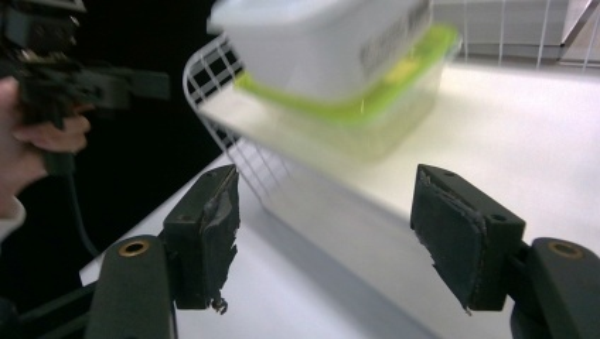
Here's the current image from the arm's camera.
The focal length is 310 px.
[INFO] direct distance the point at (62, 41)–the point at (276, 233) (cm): 33.8
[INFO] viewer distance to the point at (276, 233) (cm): 46.1
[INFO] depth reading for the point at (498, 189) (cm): 16.8
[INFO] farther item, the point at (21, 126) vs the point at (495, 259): point at (21, 126)
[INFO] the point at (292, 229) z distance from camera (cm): 45.5
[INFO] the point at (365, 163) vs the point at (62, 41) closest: point at (365, 163)
